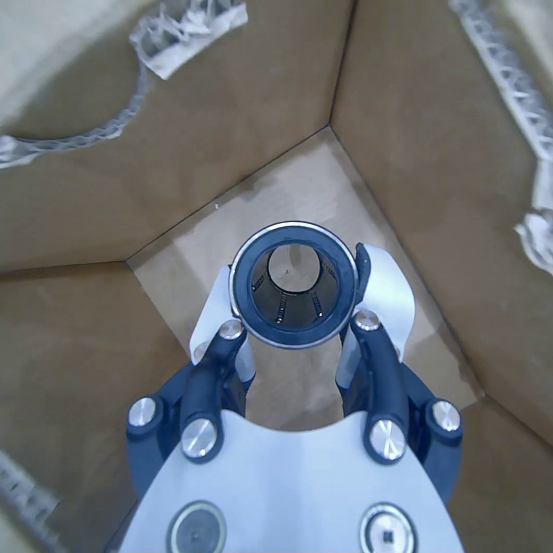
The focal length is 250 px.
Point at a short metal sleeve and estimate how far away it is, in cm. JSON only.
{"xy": [292, 313], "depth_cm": 11.0}
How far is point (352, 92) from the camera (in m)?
0.145
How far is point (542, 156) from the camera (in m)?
0.067
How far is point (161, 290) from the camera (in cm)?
22.1
